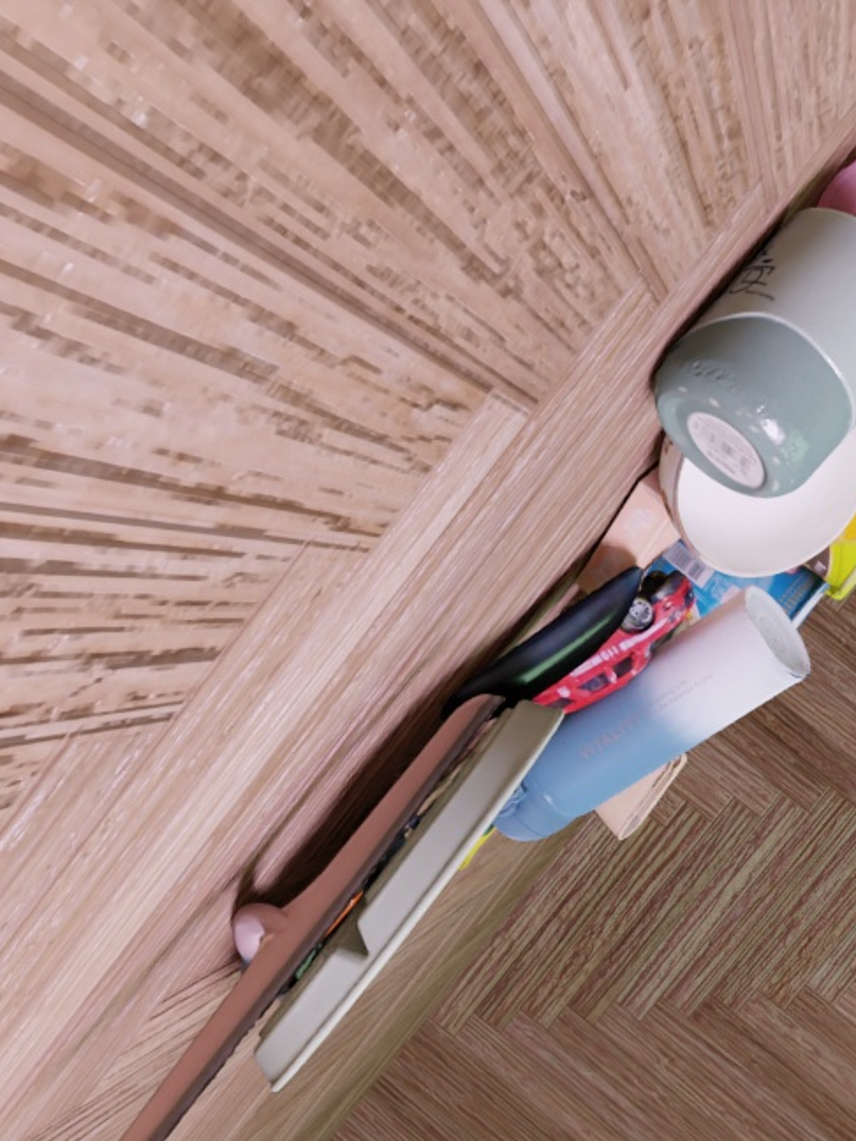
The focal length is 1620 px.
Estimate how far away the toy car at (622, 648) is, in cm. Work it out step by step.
Edges: (676, 570), (568, 712)
True size parallel to the image plane ≈ 10.4 cm
Size in the image = √((676 − 568)² + (712 − 570)²) = 178 px
Distance from the camera = focal length × true size / size in the image = 1620 × 10.4 / 178 = 94.7 cm
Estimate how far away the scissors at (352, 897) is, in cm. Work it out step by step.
Edges: (442, 793), (279, 987)
True size parallel to the image plane ≈ 15.2 cm
Size in the image = √((442 − 279)² + (987 − 793)²) = 253 px
Distance from the camera = focal length × true size / size in the image = 1620 × 15.2 / 253 = 97.3 cm
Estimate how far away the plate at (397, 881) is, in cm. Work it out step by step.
Edges: (543, 706), (264, 1076)
True size parallel to the image plane ≈ 22.7 cm
Size in the image = √((543 − 264)² + (1076 − 706)²) = 463 px
Distance from the camera = focal length × true size / size in the image = 1620 × 22.7 / 463 = 79.4 cm
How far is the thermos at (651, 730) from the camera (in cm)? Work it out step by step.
Edges: (493, 824), (797, 630)
True size parallel to the image plane ≈ 21.9 cm
Size in the image = √((797 − 493)² + (824 − 630)²) = 361 px
Distance from the camera = focal length × true size / size in the image = 1620 × 21.9 / 361 = 98.3 cm
